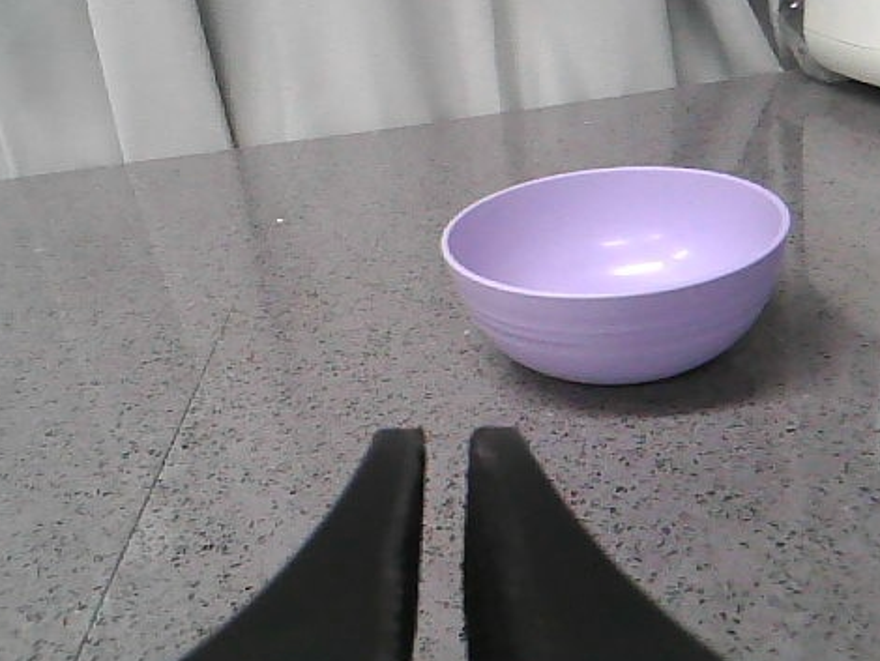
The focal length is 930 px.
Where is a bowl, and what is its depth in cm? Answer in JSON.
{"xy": [605, 276], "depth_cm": 41.3}
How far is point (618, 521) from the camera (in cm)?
29.1
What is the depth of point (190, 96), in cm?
77.5
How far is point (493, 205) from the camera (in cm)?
40.7
